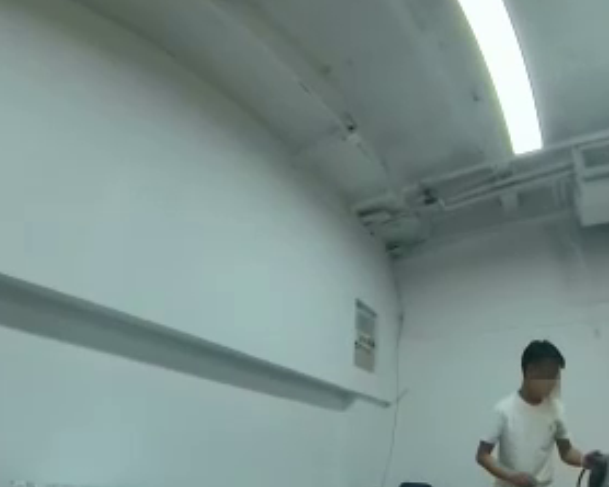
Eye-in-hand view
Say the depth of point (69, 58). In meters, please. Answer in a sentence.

I'd say 1.33 meters.

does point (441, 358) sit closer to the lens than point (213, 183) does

No.

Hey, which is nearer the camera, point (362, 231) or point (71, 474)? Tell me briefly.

point (71, 474)

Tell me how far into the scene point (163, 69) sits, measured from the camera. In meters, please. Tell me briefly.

About 1.80 meters.

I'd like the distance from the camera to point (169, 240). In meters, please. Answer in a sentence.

The camera is 1.46 meters from point (169, 240).

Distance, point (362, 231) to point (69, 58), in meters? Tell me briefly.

approx 2.59 meters

